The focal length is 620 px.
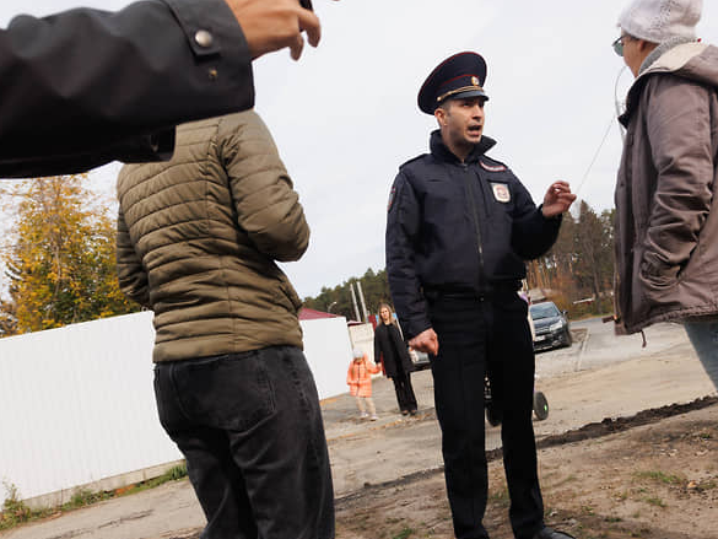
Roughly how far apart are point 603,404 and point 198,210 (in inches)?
256

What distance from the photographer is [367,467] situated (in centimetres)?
641

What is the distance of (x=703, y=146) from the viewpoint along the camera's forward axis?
2085 millimetres

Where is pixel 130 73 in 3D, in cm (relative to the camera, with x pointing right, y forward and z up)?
(-32, 90, 27)

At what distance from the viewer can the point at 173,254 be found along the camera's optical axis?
2137mm

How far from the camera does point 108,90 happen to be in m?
0.89

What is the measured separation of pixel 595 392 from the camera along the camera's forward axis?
850 cm

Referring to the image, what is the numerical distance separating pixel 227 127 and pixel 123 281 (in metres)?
0.89

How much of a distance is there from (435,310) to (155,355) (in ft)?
4.69

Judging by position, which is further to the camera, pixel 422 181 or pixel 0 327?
pixel 0 327

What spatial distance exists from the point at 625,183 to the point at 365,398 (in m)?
9.25

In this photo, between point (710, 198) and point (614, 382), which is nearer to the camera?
point (710, 198)

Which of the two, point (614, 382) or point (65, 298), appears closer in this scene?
point (614, 382)

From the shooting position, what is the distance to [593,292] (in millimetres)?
70368

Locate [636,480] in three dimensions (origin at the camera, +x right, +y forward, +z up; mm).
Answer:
(1620, 3513, -1234)

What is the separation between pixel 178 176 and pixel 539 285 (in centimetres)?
7948

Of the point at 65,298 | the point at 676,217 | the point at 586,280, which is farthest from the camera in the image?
the point at 586,280

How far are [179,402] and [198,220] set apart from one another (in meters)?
0.60

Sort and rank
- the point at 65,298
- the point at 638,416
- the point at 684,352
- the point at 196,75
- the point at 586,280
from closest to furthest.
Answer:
the point at 196,75
the point at 638,416
the point at 684,352
the point at 65,298
the point at 586,280

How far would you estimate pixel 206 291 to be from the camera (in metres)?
2.09

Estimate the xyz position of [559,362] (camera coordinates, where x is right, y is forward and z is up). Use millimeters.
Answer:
(4765, 14499, -2225)

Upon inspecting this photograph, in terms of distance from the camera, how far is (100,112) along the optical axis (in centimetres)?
89

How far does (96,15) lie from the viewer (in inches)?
36.1
